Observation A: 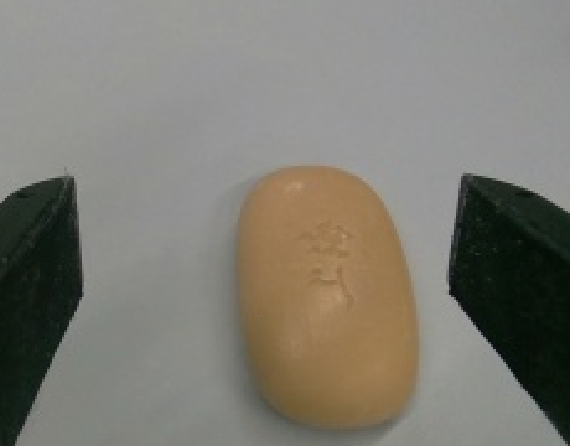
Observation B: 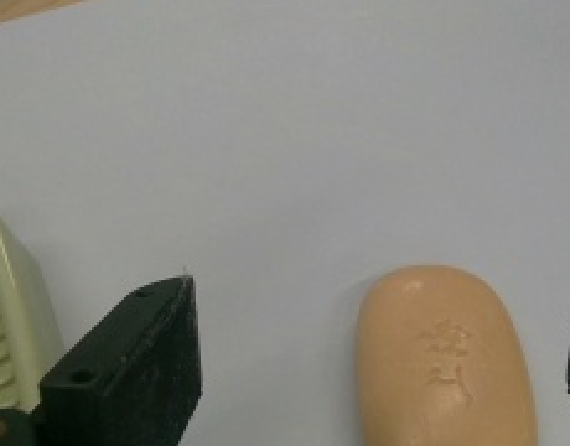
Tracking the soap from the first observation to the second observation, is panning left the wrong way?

yes

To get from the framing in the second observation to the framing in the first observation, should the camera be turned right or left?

right

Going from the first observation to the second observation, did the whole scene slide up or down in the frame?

down

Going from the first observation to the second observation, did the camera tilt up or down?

up

